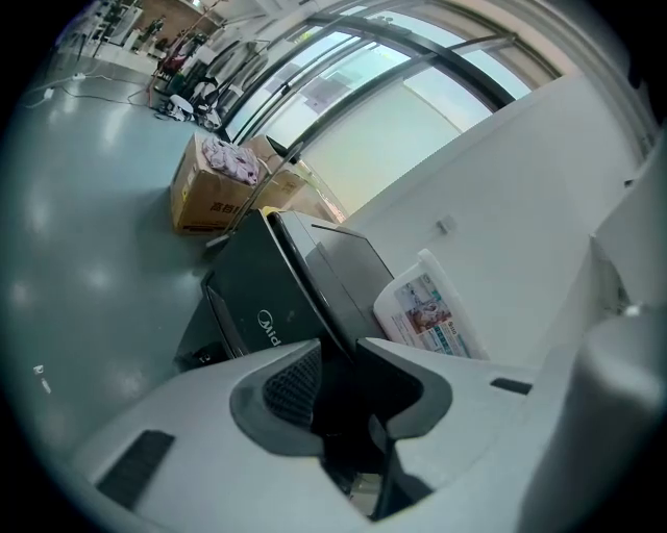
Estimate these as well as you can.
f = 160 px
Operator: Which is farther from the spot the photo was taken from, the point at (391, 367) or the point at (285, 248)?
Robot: The point at (285, 248).
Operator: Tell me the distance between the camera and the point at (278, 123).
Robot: 132.9 cm.
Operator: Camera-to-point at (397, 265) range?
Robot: 87.8 cm.
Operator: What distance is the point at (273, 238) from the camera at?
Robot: 13.7 cm.
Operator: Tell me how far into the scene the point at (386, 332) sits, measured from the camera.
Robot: 17.4 cm.
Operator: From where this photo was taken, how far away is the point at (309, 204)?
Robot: 131.8 cm.
